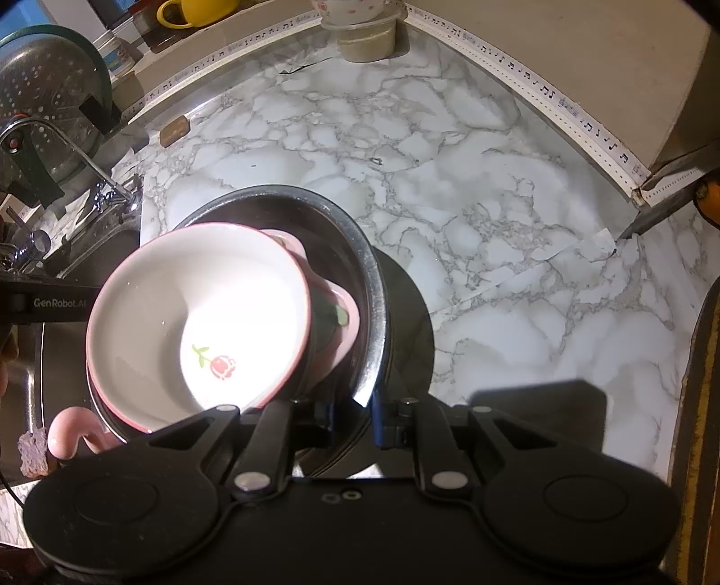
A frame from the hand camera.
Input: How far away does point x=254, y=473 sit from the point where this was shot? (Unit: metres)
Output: The depth is 0.058 m.
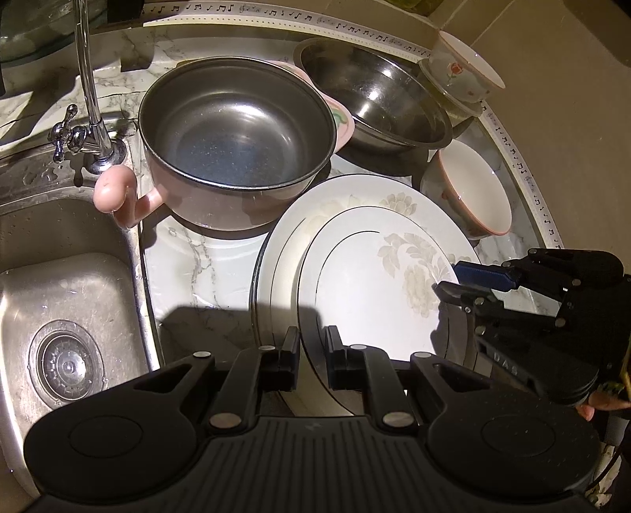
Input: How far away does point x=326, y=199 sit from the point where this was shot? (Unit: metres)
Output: The depth is 0.202 m.
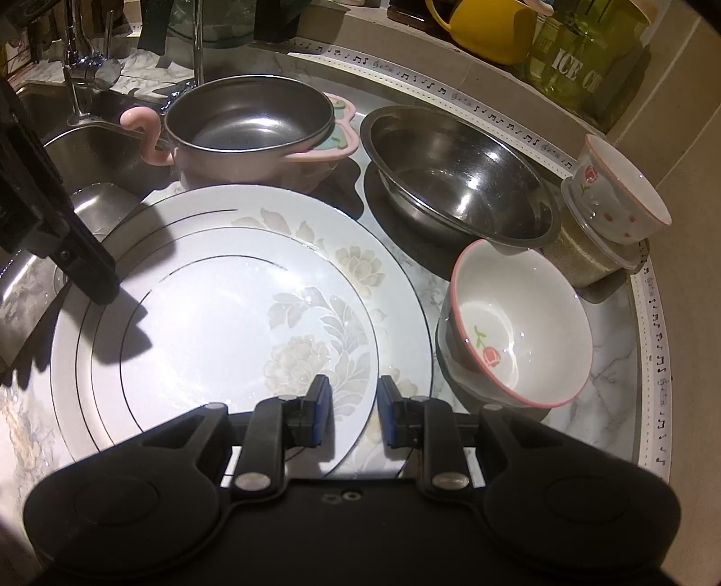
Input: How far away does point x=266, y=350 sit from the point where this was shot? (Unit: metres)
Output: The depth is 0.178 m.
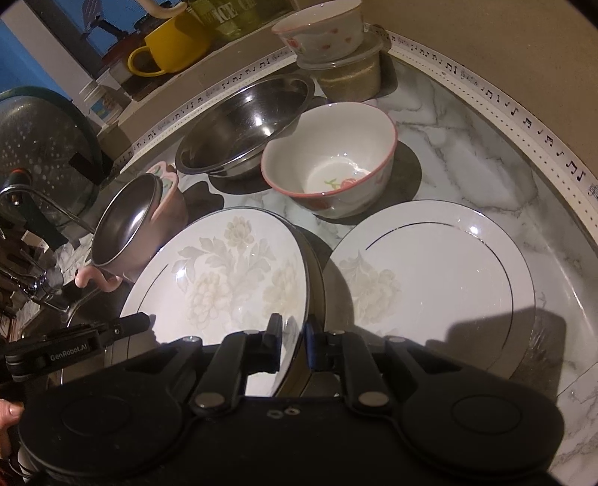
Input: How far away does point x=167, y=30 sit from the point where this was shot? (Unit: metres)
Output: The depth is 0.266 m.
